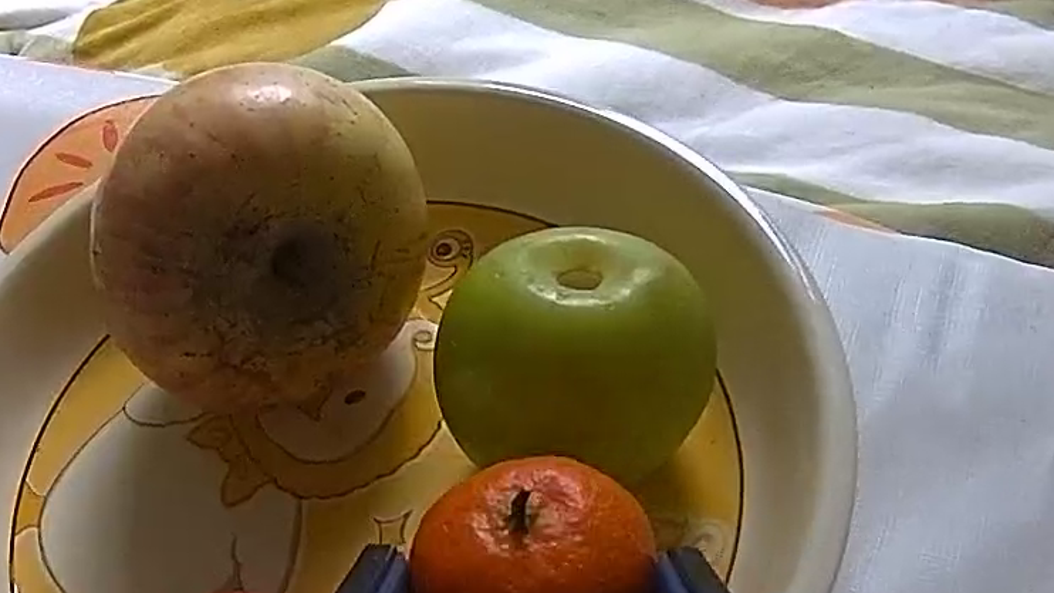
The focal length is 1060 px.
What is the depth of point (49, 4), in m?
0.77
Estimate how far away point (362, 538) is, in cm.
21.4
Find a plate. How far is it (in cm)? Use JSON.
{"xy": [54, 488], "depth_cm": 22.9}
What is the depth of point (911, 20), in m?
0.61
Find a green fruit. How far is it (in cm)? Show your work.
Position in the image: (576, 340)
Endpoints: (437, 333), (715, 369)
Size in the image = sqrt((715 - 437)**2 + (369 - 333)**2) = 280 px
Physical size ~ 5.3 cm
Distance = focal length * physical size / size in the image = 1060 * 5.3 / 280 = 20.1 cm
